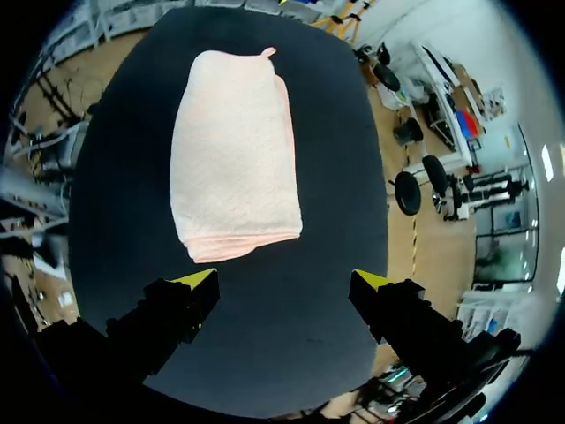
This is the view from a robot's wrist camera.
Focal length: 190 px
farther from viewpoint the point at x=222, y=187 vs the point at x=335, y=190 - The point at x=335, y=190
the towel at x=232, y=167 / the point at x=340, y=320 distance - 13.7 inches
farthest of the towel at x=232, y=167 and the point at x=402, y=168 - The point at x=402, y=168
